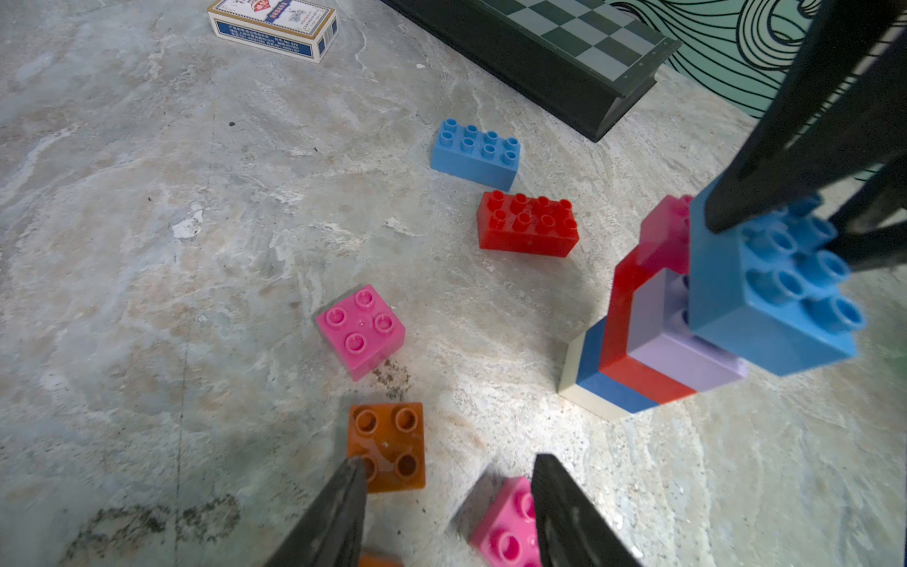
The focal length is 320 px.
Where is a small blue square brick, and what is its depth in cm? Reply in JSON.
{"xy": [470, 154], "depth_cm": 23.0}
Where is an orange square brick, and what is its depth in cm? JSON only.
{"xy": [385, 432], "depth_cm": 13.2}
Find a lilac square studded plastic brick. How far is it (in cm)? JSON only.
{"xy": [663, 343], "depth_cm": 11.3}
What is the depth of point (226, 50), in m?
0.269
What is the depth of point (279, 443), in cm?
14.1
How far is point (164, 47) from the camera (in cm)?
25.7
